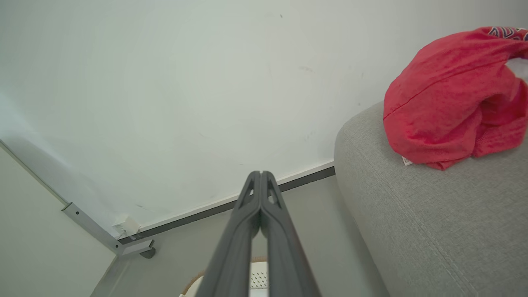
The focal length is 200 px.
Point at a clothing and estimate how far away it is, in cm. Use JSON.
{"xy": [455, 105], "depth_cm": 20.3}
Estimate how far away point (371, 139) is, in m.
0.36
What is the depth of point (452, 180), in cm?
22.3
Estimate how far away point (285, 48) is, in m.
0.59
